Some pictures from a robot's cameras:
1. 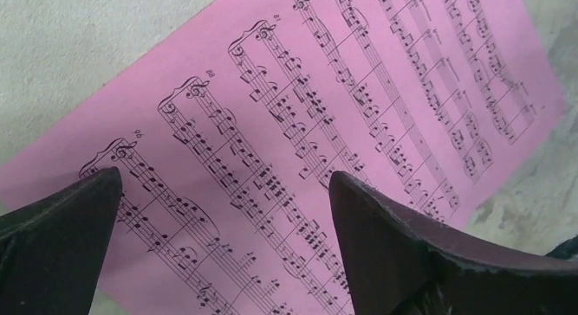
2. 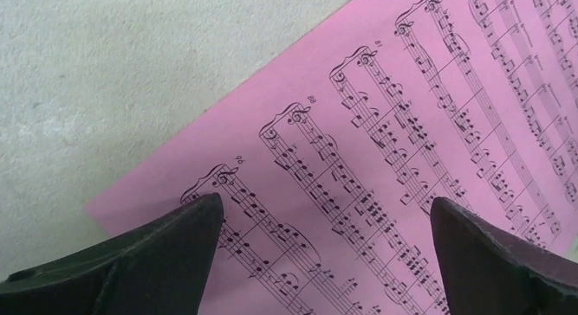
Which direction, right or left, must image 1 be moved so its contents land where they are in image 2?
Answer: right
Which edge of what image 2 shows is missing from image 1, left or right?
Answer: left
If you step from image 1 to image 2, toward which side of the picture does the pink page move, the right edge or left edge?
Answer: right edge
